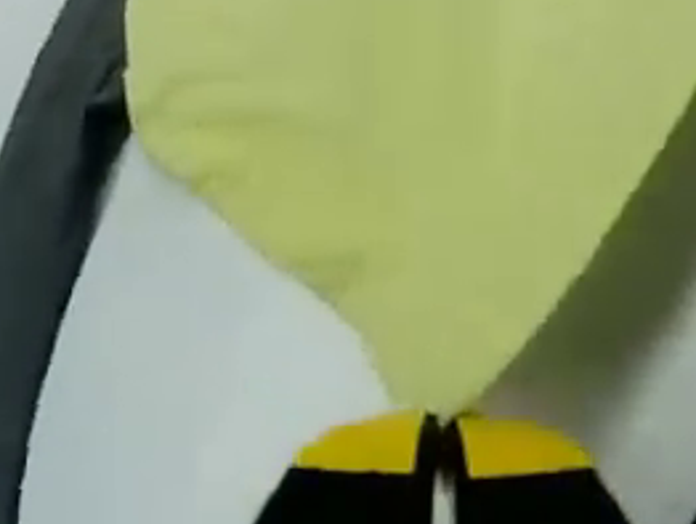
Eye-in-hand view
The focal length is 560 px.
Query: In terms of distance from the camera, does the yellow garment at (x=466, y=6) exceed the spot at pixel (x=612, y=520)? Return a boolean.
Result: True
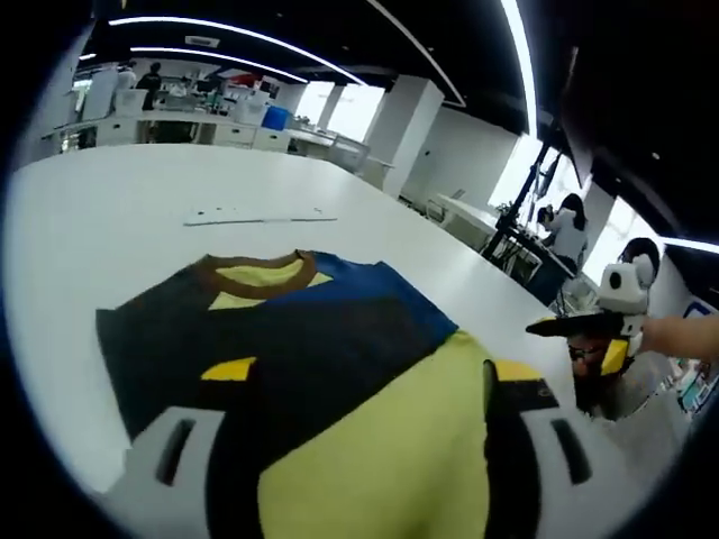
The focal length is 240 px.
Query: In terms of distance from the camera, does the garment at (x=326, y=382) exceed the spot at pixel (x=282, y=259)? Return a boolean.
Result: False
